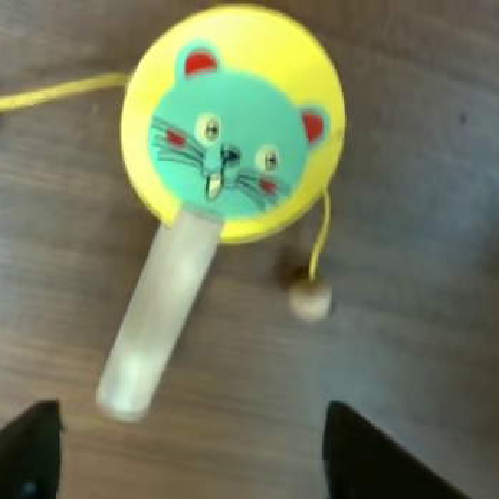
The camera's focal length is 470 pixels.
### If the photo were rotated 90 degrees clockwise, which would be further left: the handle or the rattle?
the handle

### To move the handle farther from the middle of the picture, which way would it have to go, right or left?
left

### In a top-to-bottom list of what's in the photo, would the rattle be placed ahead of the handle?
yes

